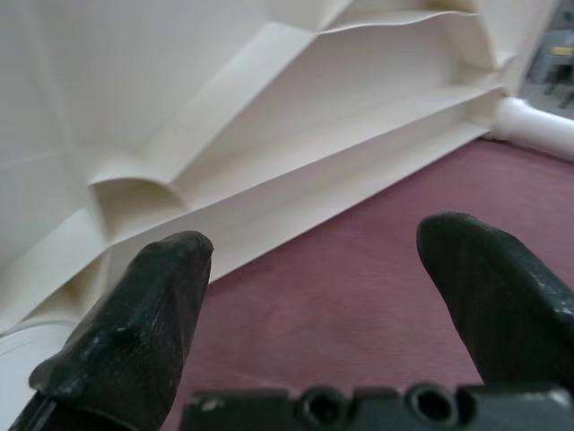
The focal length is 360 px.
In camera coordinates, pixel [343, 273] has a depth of 0.271 m.
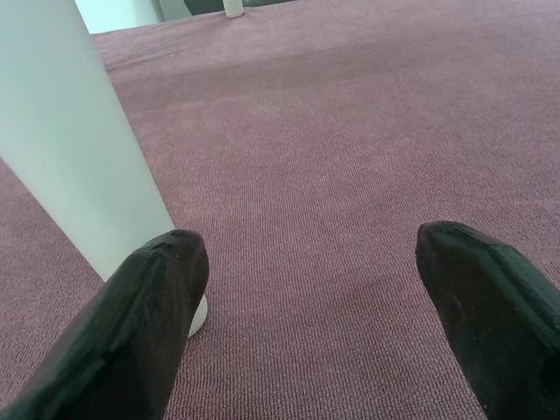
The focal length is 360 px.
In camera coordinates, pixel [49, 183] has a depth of 0.091 m.
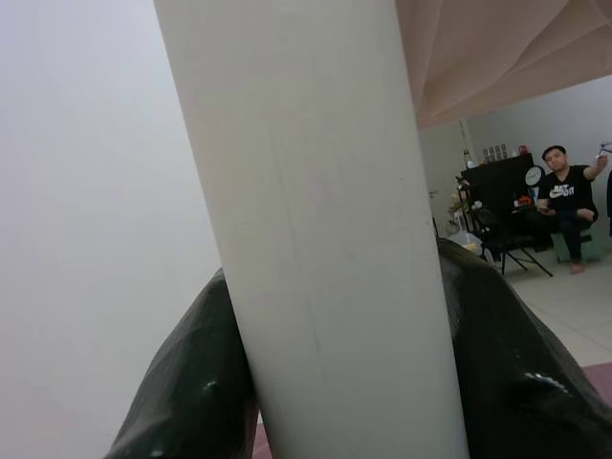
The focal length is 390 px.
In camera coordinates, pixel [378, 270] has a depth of 0.057 m.
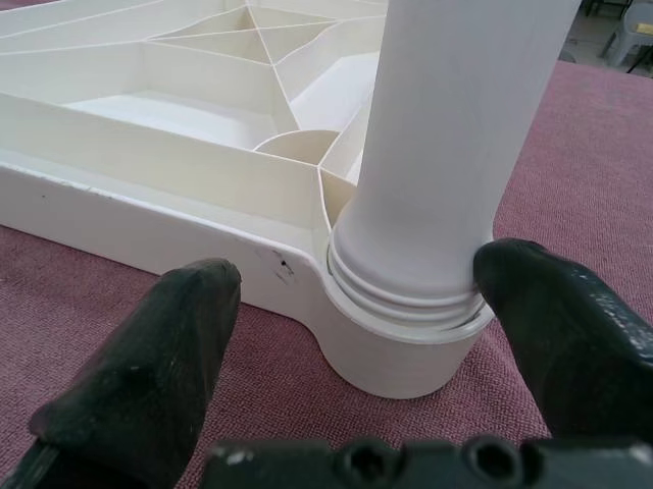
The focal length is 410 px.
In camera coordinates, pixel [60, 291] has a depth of 0.155 m.
